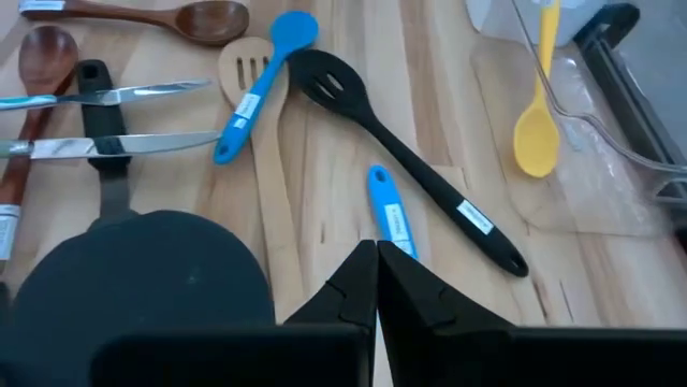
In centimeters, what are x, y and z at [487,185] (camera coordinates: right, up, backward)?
(12.4, 0.8, -30.0)

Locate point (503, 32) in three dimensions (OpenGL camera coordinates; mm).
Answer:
(183, 185, -397)

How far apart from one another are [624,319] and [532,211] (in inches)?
3.89

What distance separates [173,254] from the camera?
19.9 cm

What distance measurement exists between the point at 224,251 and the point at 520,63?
0.37m

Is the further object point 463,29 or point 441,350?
point 463,29

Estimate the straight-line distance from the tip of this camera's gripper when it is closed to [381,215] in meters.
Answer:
0.15

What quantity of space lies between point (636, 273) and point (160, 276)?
0.35 meters

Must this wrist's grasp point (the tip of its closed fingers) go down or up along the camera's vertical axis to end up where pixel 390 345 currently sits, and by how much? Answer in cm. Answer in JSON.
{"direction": "down", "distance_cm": 1.8}

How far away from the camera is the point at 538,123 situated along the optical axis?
30.8cm

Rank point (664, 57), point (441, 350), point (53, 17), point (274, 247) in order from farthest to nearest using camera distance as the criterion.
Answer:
point (664, 57), point (53, 17), point (274, 247), point (441, 350)

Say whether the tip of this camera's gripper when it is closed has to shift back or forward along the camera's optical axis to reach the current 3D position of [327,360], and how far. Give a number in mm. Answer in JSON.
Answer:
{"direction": "back", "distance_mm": 74}

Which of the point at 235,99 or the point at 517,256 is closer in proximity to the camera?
the point at 517,256

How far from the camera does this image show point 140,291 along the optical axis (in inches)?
7.51

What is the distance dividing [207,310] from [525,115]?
0.30 m

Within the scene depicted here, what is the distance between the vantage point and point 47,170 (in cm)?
24.9

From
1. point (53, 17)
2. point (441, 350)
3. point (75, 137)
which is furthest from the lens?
point (53, 17)

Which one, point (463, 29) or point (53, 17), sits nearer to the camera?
point (53, 17)

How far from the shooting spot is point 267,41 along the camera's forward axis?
0.34 metres

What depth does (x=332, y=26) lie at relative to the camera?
1.253 feet

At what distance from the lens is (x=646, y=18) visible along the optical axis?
419mm

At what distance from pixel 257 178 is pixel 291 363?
0.24m

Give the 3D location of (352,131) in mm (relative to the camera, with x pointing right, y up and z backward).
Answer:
(8, 56, -308)

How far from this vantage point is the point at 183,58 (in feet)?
1.06

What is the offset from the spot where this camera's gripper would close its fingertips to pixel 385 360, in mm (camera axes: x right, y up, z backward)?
(16, -85, -109)

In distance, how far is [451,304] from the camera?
6.4 centimetres

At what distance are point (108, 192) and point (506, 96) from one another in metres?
0.36
